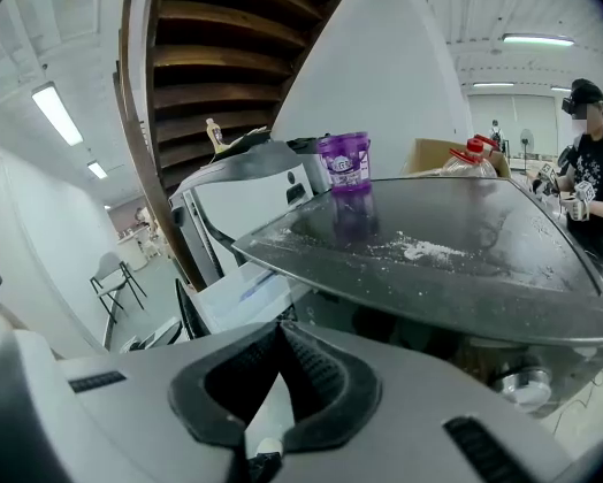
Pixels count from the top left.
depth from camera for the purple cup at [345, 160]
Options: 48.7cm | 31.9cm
48.7cm
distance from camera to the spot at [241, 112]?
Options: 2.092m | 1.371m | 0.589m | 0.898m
1.371m
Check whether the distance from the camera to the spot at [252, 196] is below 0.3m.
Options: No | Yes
No
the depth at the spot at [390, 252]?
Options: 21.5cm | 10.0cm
21.5cm
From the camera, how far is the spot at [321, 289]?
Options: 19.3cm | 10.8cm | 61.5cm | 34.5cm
19.3cm
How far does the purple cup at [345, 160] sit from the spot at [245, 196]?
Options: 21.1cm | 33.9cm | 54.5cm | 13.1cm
33.9cm
